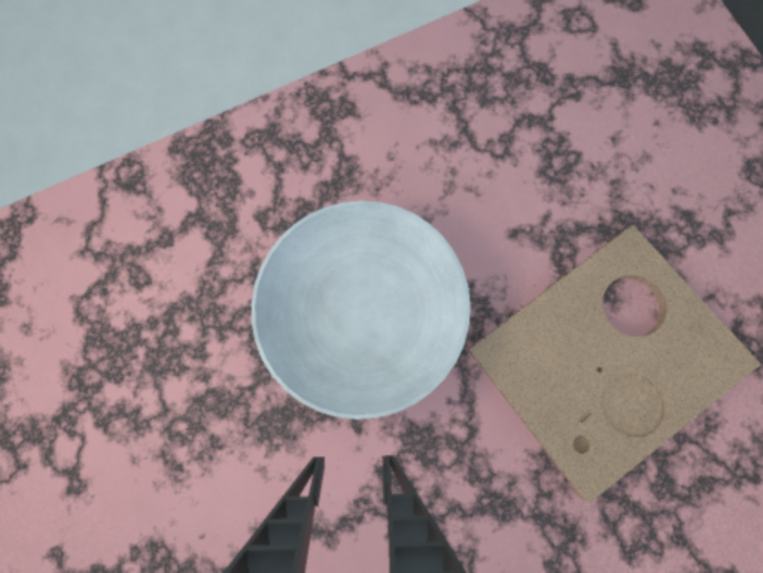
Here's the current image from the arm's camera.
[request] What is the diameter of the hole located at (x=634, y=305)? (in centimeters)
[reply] 5.3 centimetres.
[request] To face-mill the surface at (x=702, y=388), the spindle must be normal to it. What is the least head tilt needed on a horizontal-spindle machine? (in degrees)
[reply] 90 deg.
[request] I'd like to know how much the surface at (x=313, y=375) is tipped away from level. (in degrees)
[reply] 47 deg.
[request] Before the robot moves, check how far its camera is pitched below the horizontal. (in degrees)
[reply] 79 deg.
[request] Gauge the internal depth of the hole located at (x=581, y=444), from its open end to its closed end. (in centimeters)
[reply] 0.6 centimetres.
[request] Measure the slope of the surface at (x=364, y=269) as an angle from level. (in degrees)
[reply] 5 deg.
